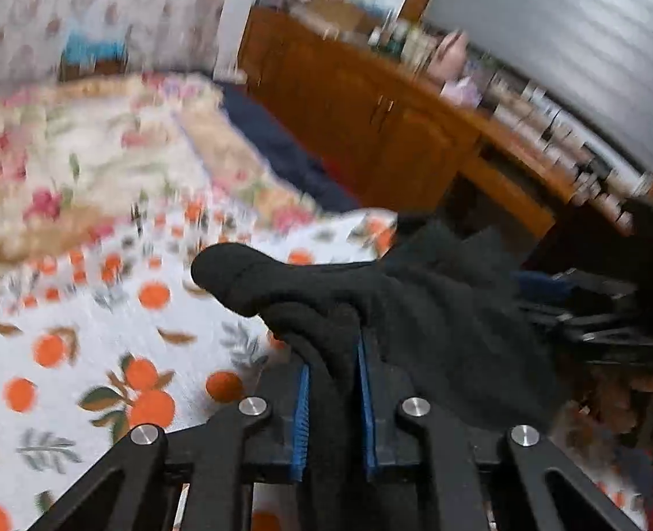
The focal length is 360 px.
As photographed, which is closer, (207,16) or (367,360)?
(367,360)

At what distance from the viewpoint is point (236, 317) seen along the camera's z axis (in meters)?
0.22

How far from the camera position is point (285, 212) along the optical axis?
0.69m

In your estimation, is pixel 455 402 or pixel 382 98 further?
pixel 382 98

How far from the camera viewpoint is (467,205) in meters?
1.32

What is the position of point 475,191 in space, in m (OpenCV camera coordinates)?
(0.574, -0.283, 1.279)

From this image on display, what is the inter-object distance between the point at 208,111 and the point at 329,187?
1.379ft

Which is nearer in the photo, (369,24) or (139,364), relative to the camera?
(139,364)

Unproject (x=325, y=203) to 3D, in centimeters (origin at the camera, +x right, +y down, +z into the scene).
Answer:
(-0.2, -13.1, 75.5)

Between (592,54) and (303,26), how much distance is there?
124.6cm

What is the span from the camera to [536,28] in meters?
1.05

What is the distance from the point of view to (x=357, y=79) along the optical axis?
1.25 metres

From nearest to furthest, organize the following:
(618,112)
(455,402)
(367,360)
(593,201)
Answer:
(367,360), (455,402), (593,201), (618,112)

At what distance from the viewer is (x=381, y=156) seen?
1.28 m

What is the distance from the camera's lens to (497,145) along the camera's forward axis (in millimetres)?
962

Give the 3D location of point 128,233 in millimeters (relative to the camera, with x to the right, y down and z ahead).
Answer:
(-278, -43, 447)

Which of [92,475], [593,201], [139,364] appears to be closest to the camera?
[92,475]

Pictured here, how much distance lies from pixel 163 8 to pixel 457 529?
1.88m

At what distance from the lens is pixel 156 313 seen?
7.85 inches

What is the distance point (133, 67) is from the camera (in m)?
1.35

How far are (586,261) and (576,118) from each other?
0.93m

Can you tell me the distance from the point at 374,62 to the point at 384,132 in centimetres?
27.5

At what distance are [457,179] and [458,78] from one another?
494 mm
